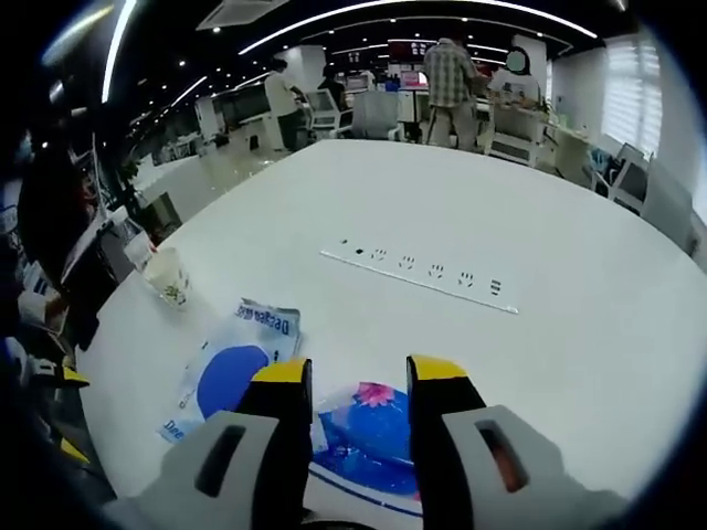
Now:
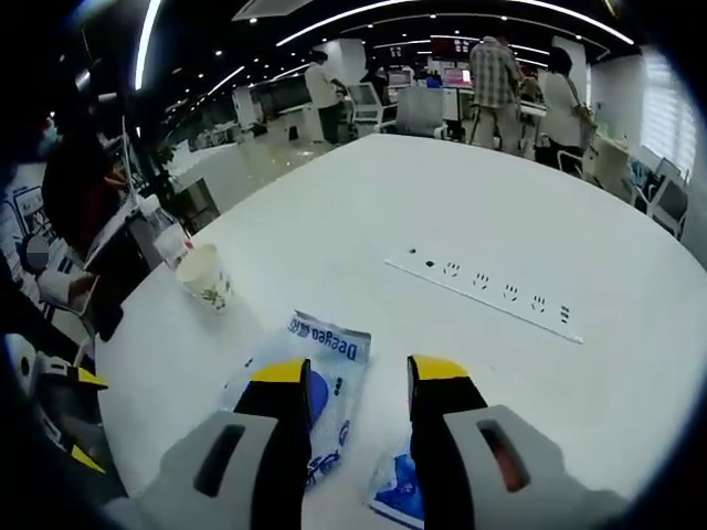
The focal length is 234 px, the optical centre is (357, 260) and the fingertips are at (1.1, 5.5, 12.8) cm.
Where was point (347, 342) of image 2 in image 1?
[281, 319]
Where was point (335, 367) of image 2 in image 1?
[273, 342]
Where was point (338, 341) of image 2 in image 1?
[274, 319]
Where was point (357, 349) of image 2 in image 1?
[289, 324]
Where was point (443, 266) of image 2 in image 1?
[371, 252]
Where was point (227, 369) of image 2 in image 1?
[186, 353]
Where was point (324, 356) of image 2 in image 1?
[265, 334]
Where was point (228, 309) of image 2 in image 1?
[188, 304]
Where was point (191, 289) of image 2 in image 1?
[157, 289]
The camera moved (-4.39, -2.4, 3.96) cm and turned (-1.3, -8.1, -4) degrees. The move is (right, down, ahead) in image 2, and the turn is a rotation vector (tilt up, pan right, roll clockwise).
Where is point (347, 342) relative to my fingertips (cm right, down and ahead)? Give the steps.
Match in image 1: (281, 319)
Lens distortion: small
Without the rotation = (281, 319) rotated by (1.3, 8.1, 4) degrees = (313, 307)
Shift in y = 307 - 342 = -35 px
Pixels from centre = 307 - 260 = 47 px
Depth = (focal length · move down - pixels from centre · move ahead) / shift = (234 · (-2.4) - 47 · 3.96) / (-35) = (-561.6 - 186.12) / (-35) = -747.72 / (-35) = 21.4 cm
Right of the camera ≈ -0.9 cm
Down from the camera ≈ 7.9 cm
Offset = (right, down, depth) - fingertips = (-0.9, 7.9, 21.4) - (1.1, 5.5, 12.8) = (-2.0, 2.4, 8.6) cm
Would the fingertips close on that exact spot? no
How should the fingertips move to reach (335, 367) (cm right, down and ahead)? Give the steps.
Match in image 1: (273, 342)
Lens distortion: small
Without the rotation = (273, 342) rotated by (1.3, 8.1, 4) degrees = (304, 328)
Shift in y = 328 - 367 = -39 px
Pixels from centre = 328 - 260 = 68 px
Depth = (focal length · move down - pixels from centre · move ahead) / shift = (234 · (-2.4) - 68 · 3.96) / (-39) = (-561.6 - 269.28) / (-39) = -830.88 / (-39) = 21.3 cm
Right of the camera ≈ -2.2 cm
Down from the camera ≈ 10.6 cm
Offset = (right, down, depth) - fingertips = (-2.2, 10.6, 21.3) - (1.1, 5.5, 12.8) = (-3.3, 5.1, 8.5) cm
Would the fingertips close on that exact spot? no
